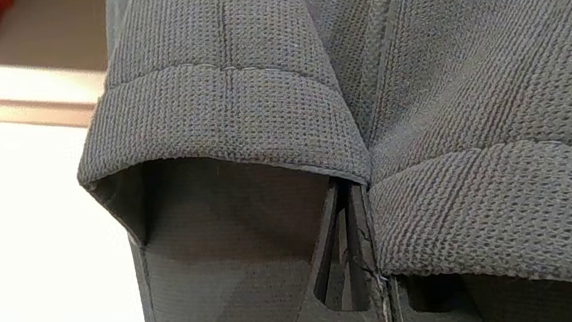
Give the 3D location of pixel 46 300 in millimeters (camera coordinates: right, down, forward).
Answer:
(-360, 210, 700)

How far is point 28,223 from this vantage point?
2.516ft

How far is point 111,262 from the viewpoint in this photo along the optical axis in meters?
0.731

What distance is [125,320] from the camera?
68.2cm

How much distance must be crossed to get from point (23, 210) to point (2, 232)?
0.045 meters

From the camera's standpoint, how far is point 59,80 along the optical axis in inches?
32.77

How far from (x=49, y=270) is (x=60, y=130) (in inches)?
10.57

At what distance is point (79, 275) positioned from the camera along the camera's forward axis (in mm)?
720

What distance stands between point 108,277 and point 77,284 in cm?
4.6

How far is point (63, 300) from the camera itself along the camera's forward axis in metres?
0.699

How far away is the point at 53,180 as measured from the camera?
2.657 ft

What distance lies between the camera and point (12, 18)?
90.5 cm

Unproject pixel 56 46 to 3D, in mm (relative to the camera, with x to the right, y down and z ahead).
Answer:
(-414, -206, 871)

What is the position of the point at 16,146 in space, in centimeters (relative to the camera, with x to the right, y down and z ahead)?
(-47.5, -2.5, 84.8)

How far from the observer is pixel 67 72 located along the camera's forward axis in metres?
0.841

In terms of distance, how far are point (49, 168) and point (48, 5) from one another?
330 millimetres
